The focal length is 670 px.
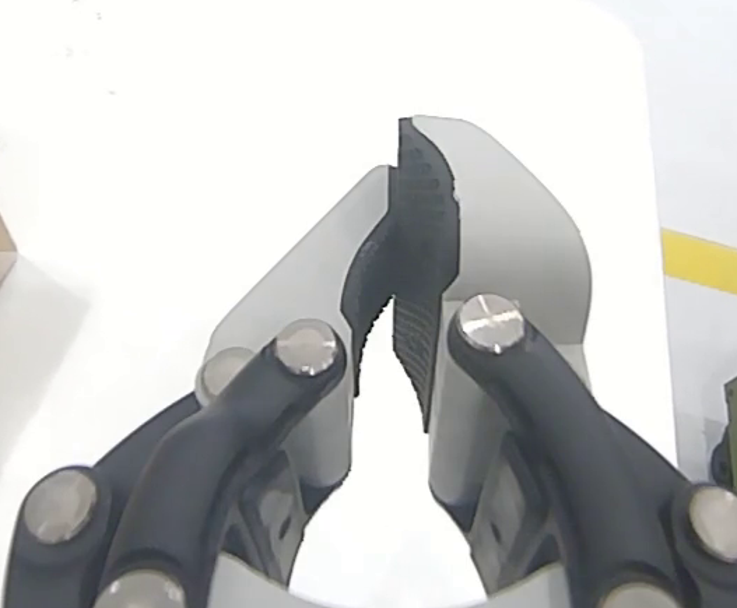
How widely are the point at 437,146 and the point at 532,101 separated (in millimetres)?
330

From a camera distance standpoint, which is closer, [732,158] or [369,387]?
[369,387]

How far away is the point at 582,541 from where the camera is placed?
0.233 feet

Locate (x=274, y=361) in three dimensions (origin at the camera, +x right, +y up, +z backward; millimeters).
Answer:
(-12, -7, -87)

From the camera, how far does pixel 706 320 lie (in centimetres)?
110.4

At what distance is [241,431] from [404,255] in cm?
4.5

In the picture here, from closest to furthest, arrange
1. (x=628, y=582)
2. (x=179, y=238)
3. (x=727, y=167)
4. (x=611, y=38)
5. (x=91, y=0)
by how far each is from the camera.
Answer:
1. (x=628, y=582)
2. (x=179, y=238)
3. (x=91, y=0)
4. (x=611, y=38)
5. (x=727, y=167)

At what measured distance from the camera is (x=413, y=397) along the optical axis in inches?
12.23

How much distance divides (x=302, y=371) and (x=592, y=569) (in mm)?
38

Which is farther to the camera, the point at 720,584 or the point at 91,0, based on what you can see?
the point at 91,0

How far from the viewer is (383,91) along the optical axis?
397 millimetres

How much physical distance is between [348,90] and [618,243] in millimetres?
182

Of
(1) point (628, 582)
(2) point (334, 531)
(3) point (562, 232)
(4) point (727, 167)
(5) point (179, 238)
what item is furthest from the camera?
(4) point (727, 167)

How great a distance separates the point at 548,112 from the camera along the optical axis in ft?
1.341

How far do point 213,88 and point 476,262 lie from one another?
322 millimetres

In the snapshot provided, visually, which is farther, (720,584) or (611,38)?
(611,38)

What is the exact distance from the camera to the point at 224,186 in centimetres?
35.0

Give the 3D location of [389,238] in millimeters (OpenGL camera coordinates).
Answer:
(2, 10, -111)

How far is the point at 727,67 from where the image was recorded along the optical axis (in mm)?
1428

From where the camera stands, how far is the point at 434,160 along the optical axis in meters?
0.110

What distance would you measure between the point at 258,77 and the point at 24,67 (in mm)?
128

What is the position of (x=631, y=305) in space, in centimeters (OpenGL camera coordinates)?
(13.4, -0.2, -35.1)

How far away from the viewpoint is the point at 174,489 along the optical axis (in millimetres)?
74
